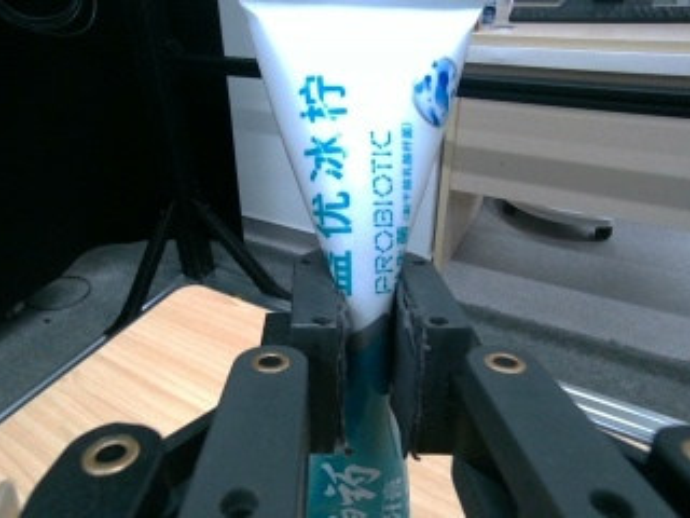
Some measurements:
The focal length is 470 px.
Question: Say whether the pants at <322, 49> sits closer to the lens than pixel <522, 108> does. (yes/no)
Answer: not in frame

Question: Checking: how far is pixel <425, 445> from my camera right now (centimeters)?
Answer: about 8.2 cm

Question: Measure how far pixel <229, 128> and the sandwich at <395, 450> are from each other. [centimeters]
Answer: sandwich not found

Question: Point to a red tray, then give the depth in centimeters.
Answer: not in frame

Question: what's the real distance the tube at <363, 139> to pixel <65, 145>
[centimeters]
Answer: about 150.1 cm

